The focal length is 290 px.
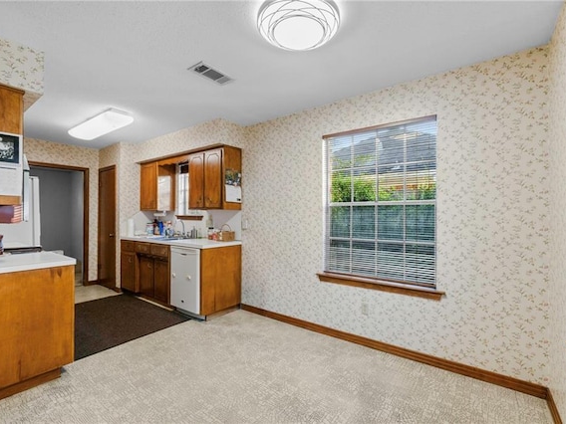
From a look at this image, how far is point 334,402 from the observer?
6.69 ft

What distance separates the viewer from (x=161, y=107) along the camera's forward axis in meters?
3.43

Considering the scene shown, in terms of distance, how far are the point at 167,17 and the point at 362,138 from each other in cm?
201

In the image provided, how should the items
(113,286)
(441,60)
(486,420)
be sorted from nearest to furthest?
(486,420) → (441,60) → (113,286)

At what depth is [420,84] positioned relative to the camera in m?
2.61

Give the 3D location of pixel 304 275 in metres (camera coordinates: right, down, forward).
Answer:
(0.26, 0.74, 3.42)

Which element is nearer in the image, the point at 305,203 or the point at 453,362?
the point at 453,362

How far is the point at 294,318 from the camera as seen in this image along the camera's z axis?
349 cm

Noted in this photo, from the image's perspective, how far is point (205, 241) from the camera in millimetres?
4151

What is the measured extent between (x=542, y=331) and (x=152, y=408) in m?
2.79

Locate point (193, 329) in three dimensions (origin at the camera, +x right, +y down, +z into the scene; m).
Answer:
(-1.01, 1.35, 3.37)

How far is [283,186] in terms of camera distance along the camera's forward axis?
364 cm

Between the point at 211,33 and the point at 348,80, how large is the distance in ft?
4.17

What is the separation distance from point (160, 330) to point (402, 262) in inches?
107

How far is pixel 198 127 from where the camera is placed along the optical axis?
13.5 ft

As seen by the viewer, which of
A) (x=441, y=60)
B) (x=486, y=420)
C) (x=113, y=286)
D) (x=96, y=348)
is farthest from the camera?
(x=113, y=286)

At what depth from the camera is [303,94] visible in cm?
299

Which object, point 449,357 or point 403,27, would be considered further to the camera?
point 449,357

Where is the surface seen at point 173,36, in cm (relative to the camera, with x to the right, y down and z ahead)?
(-74, -121, 203)

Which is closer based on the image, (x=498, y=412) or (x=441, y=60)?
(x=498, y=412)

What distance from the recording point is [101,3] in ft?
5.65

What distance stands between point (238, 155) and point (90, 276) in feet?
12.4

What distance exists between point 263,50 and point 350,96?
3.92 ft
